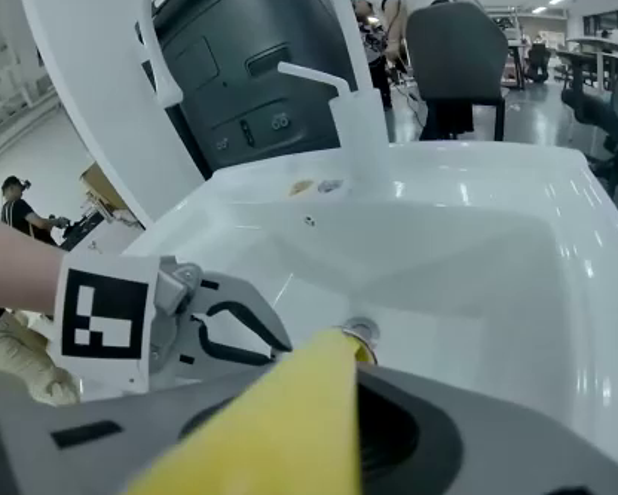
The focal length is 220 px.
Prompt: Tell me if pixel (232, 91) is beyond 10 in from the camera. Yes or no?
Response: yes

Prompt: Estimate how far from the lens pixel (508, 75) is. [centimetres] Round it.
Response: around 217 cm

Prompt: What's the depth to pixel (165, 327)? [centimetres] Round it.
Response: around 15 cm

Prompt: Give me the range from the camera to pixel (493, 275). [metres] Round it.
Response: around 0.20 m

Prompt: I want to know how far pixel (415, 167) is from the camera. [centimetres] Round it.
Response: around 26 cm

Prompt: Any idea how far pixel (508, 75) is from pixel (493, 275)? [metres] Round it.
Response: around 4.39 m

